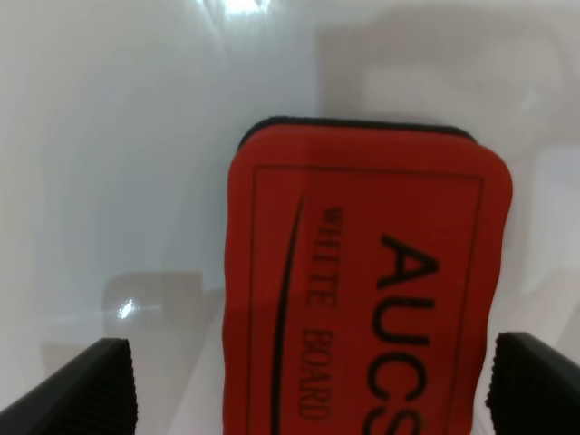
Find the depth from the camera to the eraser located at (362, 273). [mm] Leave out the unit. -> 109
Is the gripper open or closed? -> Open
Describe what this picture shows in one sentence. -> A red whiteboard eraser with black lettering and a dark edge lies on a shiny whitish surface, with two black gripper fingertips at the lower corners of the view.
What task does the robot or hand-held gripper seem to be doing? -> It seems to be reaching to grasp a red whiteboard eraser.
